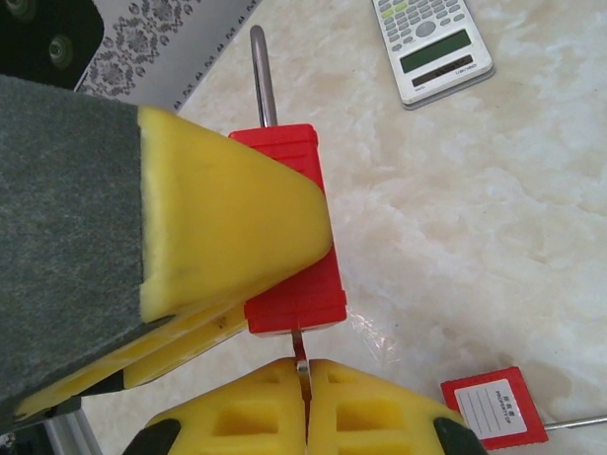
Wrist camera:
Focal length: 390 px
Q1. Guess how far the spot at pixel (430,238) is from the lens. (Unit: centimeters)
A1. 29.4 centimeters

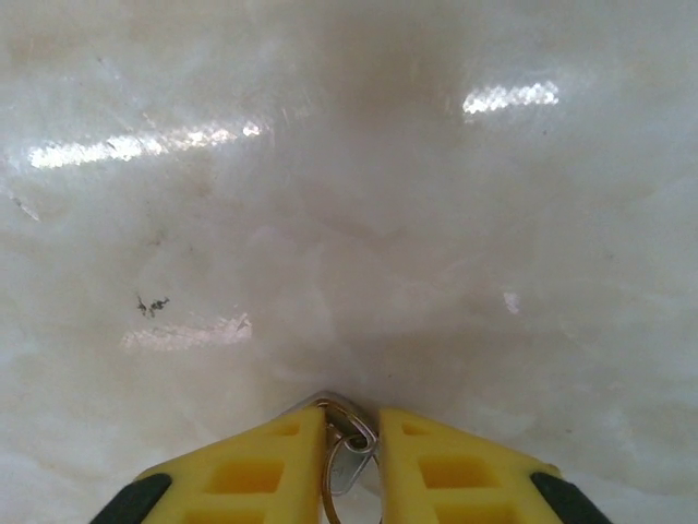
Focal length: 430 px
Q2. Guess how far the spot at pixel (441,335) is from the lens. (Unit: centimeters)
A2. 8.6 centimeters

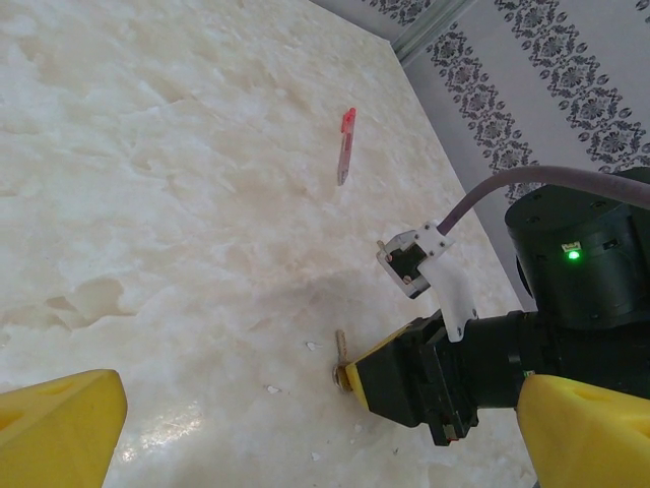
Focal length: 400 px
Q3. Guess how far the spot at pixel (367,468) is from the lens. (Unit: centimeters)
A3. 29.9 centimeters

